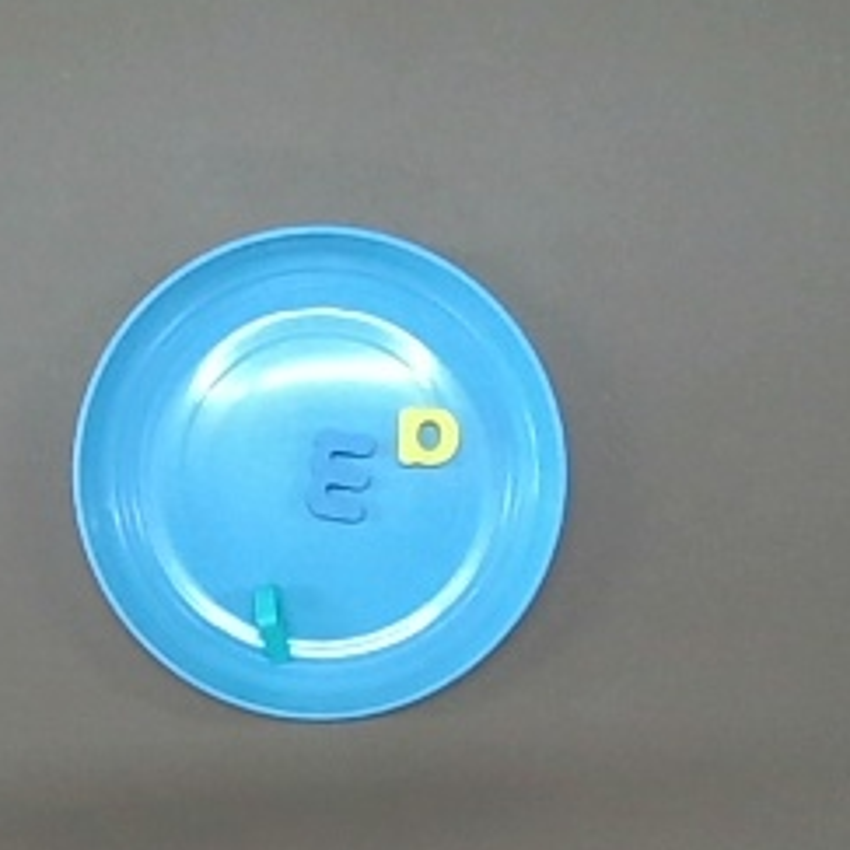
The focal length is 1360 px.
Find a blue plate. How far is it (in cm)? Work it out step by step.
Position in the image: (316, 452)
Opposite edges: (75, 473), (564, 473)
Size in the image = 564 - 75 = 489 px
Actual size ≈ 19.7 cm
Depth = focal length * actual size / size in the image = 1360 * 19.7 / 489 = 54.8 cm
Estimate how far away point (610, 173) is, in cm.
55.7
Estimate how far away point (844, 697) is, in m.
0.578
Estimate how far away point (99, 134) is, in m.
0.555
